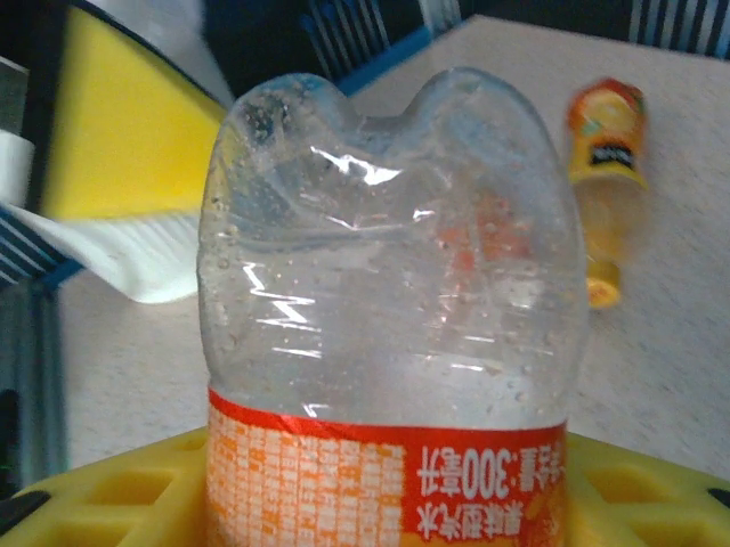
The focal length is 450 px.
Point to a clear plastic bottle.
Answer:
(389, 285)

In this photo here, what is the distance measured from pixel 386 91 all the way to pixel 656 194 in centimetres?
37.8

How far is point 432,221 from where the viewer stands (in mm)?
70

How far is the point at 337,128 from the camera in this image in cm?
7.6

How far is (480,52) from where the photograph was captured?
59.2 cm

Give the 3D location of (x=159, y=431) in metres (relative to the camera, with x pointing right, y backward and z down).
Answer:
(-0.170, -0.364, 0.126)

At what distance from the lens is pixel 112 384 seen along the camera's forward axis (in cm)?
41.6

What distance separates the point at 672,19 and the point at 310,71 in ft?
1.477

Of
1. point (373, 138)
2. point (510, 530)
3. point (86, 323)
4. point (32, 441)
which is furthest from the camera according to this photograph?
point (86, 323)

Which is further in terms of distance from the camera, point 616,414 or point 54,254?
point 54,254

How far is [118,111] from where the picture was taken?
0.374 feet

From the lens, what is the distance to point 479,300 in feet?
0.215

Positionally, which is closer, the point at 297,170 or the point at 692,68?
the point at 297,170

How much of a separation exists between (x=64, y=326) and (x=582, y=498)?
580mm

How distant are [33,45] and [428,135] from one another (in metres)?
0.117

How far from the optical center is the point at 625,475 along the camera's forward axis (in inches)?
2.76

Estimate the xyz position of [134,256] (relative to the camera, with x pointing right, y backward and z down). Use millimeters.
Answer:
(-216, -412, -20)

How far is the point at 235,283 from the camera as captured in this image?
2.76 inches
